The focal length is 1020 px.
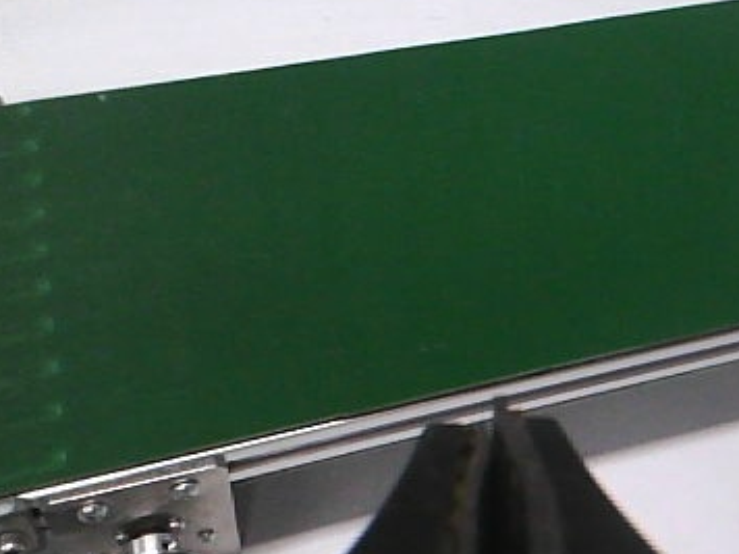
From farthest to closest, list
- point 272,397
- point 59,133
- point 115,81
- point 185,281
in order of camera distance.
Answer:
point 115,81 > point 59,133 > point 185,281 > point 272,397

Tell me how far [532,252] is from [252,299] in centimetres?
9.2

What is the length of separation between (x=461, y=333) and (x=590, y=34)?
151 mm

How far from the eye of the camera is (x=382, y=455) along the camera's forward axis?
13.75 inches

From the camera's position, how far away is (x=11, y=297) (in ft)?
1.066

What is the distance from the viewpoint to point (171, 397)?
0.999 feet

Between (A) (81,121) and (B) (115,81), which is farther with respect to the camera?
(B) (115,81)

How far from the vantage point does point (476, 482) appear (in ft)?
0.346

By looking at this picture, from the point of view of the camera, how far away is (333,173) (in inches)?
13.95

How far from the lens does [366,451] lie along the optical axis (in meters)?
0.342

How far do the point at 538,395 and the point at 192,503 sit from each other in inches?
4.26

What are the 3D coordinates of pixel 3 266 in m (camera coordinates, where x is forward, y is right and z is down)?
(0.332, -0.112, -0.003)

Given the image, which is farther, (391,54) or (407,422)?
(391,54)

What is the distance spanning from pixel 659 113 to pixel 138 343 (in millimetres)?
202

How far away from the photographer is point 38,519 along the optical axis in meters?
0.291

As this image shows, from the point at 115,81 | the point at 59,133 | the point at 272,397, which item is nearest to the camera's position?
the point at 272,397

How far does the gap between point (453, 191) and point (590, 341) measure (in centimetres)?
7.3

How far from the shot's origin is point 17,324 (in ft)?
1.048

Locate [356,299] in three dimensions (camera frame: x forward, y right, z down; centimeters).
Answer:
(32.4, -0.4, 0.7)

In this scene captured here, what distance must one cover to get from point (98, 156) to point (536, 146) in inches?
5.95

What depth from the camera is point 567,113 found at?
1.218 feet

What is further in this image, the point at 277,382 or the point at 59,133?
the point at 59,133

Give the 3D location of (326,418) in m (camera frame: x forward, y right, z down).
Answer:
(0.300, -0.012, 0.041)
